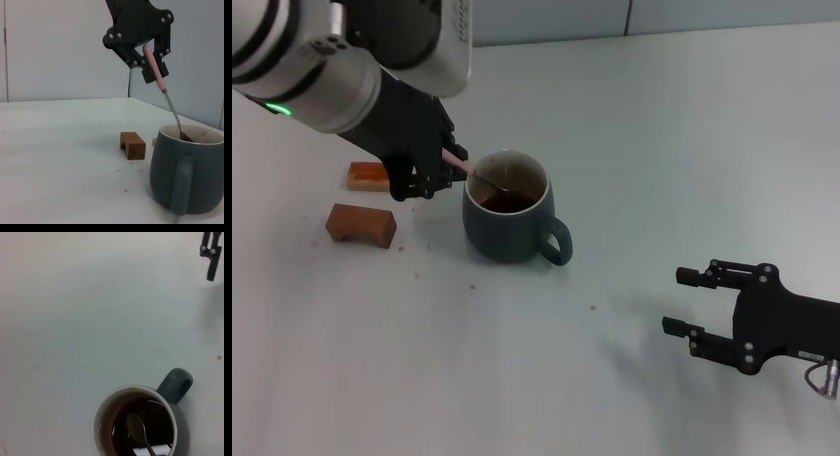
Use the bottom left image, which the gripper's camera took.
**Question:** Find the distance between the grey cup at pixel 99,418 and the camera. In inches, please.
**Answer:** I'd estimate 11.1 in.

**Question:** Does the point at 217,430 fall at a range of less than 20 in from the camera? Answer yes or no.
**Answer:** yes

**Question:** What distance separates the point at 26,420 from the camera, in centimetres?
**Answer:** It's about 38.7 cm away.

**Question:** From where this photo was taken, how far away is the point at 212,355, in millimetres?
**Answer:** The depth is 347 mm.

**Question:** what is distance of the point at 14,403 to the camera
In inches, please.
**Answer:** Roughly 15.8 in.

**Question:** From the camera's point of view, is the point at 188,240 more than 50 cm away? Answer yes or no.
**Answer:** no

